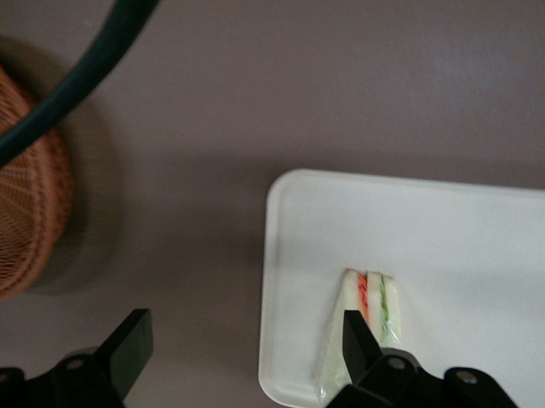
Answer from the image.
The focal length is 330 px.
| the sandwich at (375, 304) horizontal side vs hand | right |
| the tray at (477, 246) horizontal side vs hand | right |
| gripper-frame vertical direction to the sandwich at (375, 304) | down |
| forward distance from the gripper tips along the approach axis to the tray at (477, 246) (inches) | 5.0 |
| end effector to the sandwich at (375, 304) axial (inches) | 5.5 |
